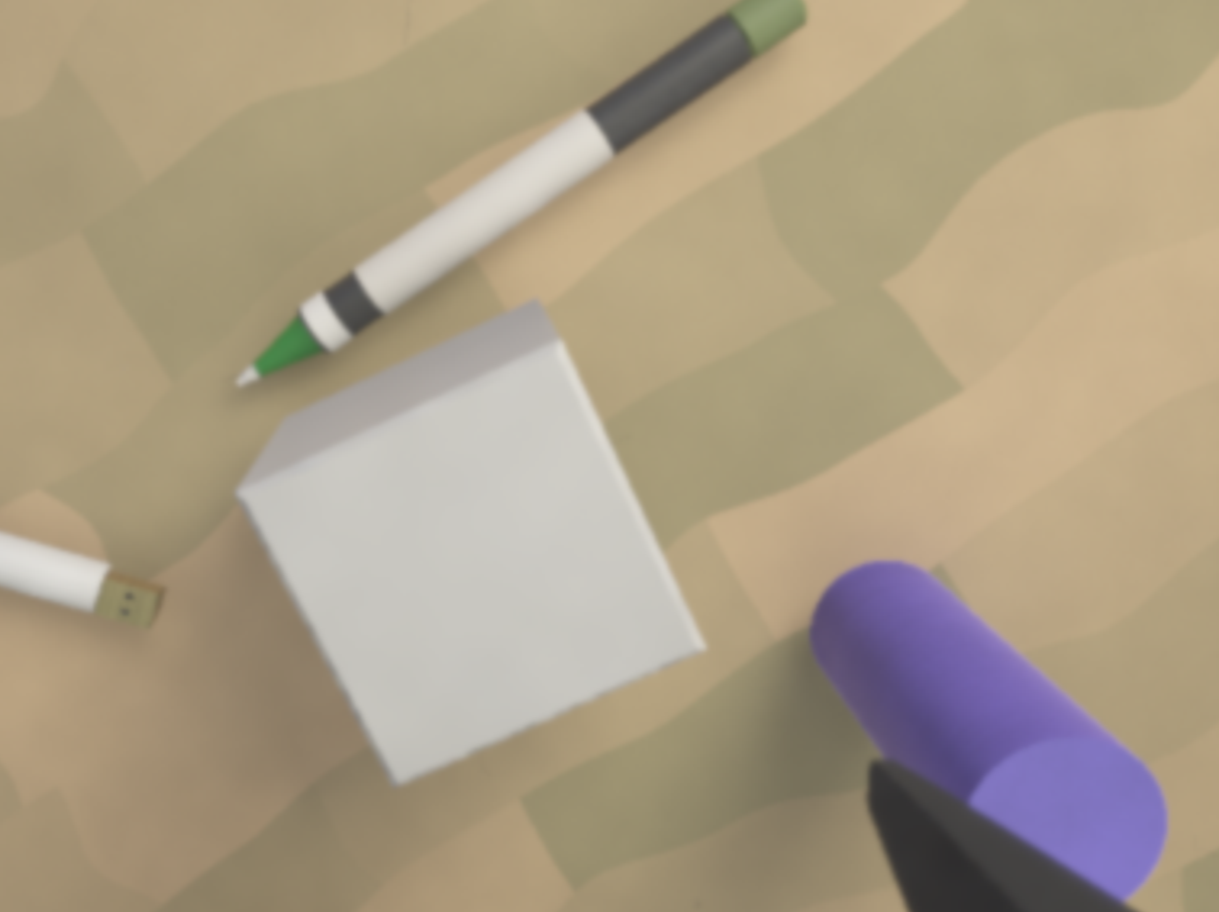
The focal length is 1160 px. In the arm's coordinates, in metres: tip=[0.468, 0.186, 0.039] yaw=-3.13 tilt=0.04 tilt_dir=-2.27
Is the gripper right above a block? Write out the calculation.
Block: pixel (465, 546)
Going straight down, the gripper lands at: (421, 581)
Error right in the picture ≈ 0.007 m
Error up in the picture ≈ 0.006 m
Picture right, in the arm's axes = (cos(yaw), sin(yaw)) = (cos(-3.13), sin(-3.13)) = (-1.000, -0.012)
Picture up, in the arm's axes = (-sin(yaw), cos(yaw)) = (0.012, -1.000)
Move = error right × picture right + error up × picture up = 0.007 × (-1.000, -0.012) + 0.006 × (0.012, -1.000) = (-0.007, -0.006) m
New position = tip + move = (0.468, 0.186) + (-0.007, -0.006) = (0.461, 0.180) m
Length of the move = √((-0.007)² + (-0.006)²) = 0.009 m
Lined up (within 0.02 m)? 0.009 < 0.02, so yes
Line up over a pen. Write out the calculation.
Pen: pixel (540, 175)
Going straight down, the gripper lands at: (421, 581)
Error right in the picture ≈ 0.022 m
Error up in the picture ≈ 0.063 m
Picture right, in the arm's axes = (cos(yaw), sin(yaw)) = (cos(-3.13), sin(-3.13)) = (-1.000, -0.012)
Picture up, in the arm's axes = (-sin(yaw), cos(yaw)) = (0.012, -1.000)
Move = error right × picture right + error up × picture up = 0.022 × (-1.000, -0.012) + 0.063 × (0.012, -1.000) = (-0.021, -0.063) m
New position = tip + move = (0.468, 0.186) + (-0.021, -0.063) = (0.447, 0.123) m
Length of the move = √((-0.021)² + (-0.063)²) = 0.066 m
Already lined up (within 0.02 m)? 0.066 ≥ 0.02, so no
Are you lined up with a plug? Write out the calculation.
Plug: pixel (46, 575)
Going straight down, the gripper lands at: (421, 581)
Error right in the picture ≈ -0.077 m
Error up in the picture ≈ -0.015 m
Picture right, in the arm's axes = (cos(yaw), sin(yaw)) = (cos(-3.13), sin(-3.13)) = (-1.000, -0.012)
Picture up, in the arm's axes = (-sin(yaw), cos(yaw)) = (0.012, -1.000)
Move = error right × picture right + error up × picture up = -0.077 × (-1.000, -0.012) + (-0.015) × (0.012, -1.000) = (0.077, 0.016) m
New position = tip + move = (0.468, 0.186) + (0.077, 0.016) = (0.545, 0.202) m
Length of the move = √(0.077² + 0.016²) = 0.079 m
Lined up (within 0.02 m)? 0.079 ≥ 0.02, so no
